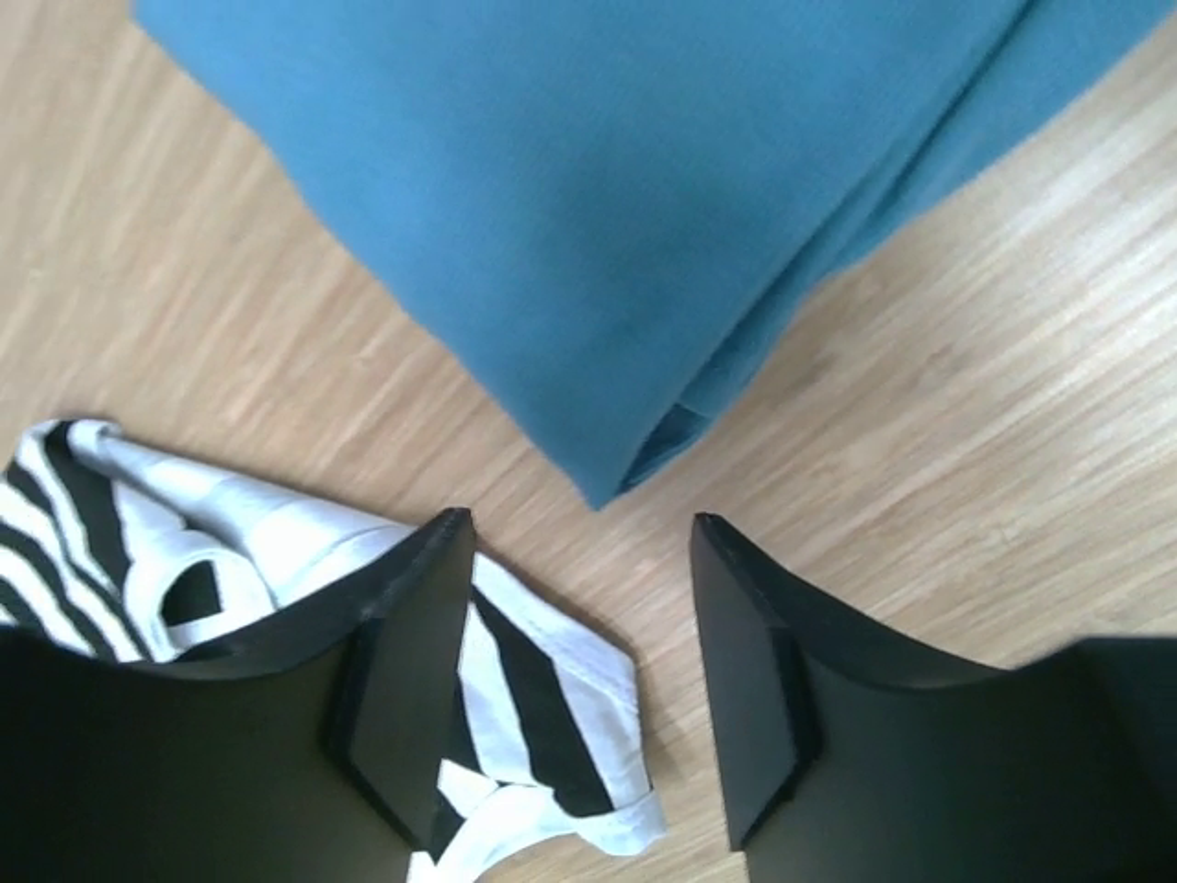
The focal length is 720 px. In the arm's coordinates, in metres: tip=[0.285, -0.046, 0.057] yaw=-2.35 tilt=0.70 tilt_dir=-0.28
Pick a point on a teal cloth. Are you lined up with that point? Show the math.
Teal cloth: pixel (602, 192)
Where the gripper would land, going straight down: (602, 506)
Error right in the image ≈ 0.003 m
Error up in the image ≈ 0.066 m
Image right, in the arm's axes = (cos(yaw), sin(yaw)) = (cos(-2.35), sin(-2.35)) = (-0.703, -0.711)
Image up, in the arm's axes = (-sin(yaw), cos(yaw)) = (0.711, -0.703)
Move = error right · image right + error up · image up = 0.003 · (-0.703, -0.711) + 0.066 · (0.711, -0.703) = (0.045, -0.049) m
Goal = tip + move = (0.285, -0.046) + (0.045, -0.049) = (0.330, -0.095) m
Length of the move = √(0.045² + (-0.049)²) = 0.067 m
Lined up (within 0.02 m)? 0.067 ≥ 0.02, so no
